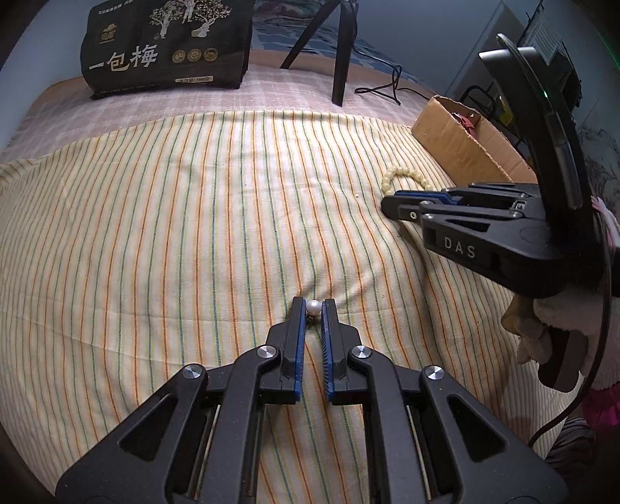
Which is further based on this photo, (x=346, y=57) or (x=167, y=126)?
(x=346, y=57)

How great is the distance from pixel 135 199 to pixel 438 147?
0.30 metres

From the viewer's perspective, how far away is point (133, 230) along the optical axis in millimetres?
115

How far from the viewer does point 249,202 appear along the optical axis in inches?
5.80

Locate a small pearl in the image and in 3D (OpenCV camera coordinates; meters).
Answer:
(313, 308), at (0.001, 0.033, 0.119)

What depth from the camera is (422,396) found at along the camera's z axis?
6.1 centimetres

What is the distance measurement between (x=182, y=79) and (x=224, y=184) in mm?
182

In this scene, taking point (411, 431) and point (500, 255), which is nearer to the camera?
point (411, 431)

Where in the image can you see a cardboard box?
(453, 144)

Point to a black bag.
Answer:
[167, 43]

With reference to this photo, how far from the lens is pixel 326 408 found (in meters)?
0.10

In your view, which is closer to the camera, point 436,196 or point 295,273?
point 295,273

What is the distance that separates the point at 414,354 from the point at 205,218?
0.15m

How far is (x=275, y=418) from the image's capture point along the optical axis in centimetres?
9.1

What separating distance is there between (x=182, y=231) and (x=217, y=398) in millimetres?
95

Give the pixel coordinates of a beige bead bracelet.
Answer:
(403,179)

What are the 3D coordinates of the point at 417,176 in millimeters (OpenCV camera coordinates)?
(105, -67, 212)

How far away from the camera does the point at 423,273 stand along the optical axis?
0.507 feet

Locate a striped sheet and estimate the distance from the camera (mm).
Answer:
[155,217], 123 mm

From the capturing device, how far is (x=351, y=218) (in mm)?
163

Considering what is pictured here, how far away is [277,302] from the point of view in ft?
0.40

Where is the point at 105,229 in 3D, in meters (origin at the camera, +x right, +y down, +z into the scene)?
(-0.128, -0.010, 0.108)
